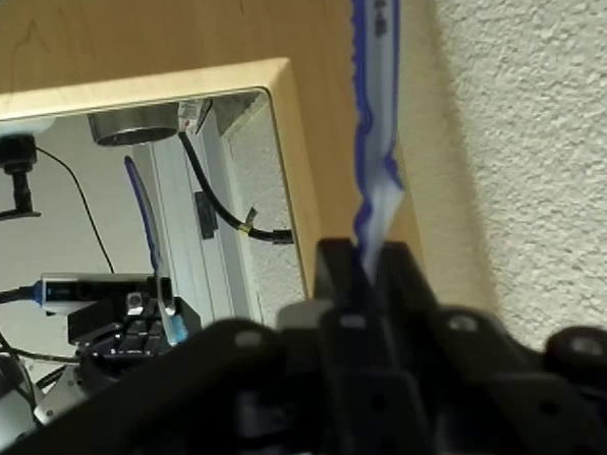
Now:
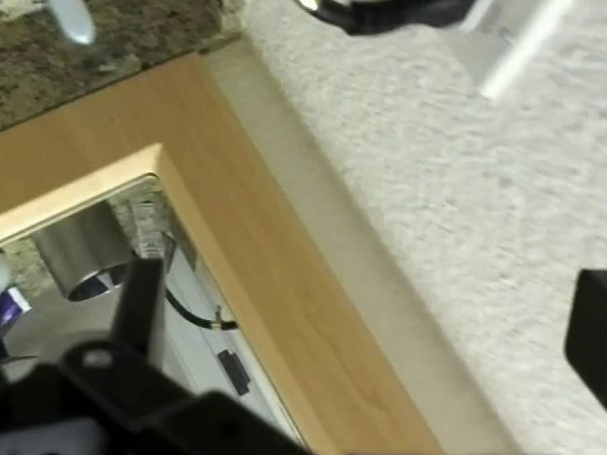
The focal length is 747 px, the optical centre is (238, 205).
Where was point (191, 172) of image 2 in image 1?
[312, 106]
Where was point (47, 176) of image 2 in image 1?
[149, 54]
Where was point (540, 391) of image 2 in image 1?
out of view
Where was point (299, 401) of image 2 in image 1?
hidden
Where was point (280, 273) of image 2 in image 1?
hidden
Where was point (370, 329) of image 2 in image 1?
hidden
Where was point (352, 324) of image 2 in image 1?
hidden
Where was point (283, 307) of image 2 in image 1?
hidden
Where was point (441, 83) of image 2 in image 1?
out of view
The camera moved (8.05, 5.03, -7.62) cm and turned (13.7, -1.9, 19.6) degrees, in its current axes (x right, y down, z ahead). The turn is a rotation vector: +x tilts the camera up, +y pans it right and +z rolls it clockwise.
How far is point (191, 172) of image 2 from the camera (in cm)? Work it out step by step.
Same point in image 1: (312, 106)
Lens distortion: small
With the camera's turn undone = (312, 106) rotated by (-13.7, 1.9, -19.6) degrees = (329, 259)
Shift in x = 329 - 191 = 138 px
Pixels from centre = 329 - 238 = 91 px
Depth = (focal length * move right - pixels from centre * move ahead) / shift = (747 * 8.05 - 91 * (-7.62)) / 138 = (6013.35 - (-693.42)) / 138 = 6706.77 / 138 = 48.6 cm
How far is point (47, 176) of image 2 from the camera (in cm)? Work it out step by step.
Same point in image 1: (149, 54)
Lens distortion: small
With the camera's turn undone = (149, 54) rotated by (-13.7, 1.9, -19.6) degrees = (160, 265)
Shift in x = 160 - 47 = 113 px
Pixels from centre = 160 - 238 = -78 px
Depth = (focal length * move right - pixels from centre * move ahead) / shift = (747 * 8.05 - (-78) * (-7.62)) / 113 = (6013.35 - 594.36) / 113 = 5418.99 / 113 = 48.0 cm
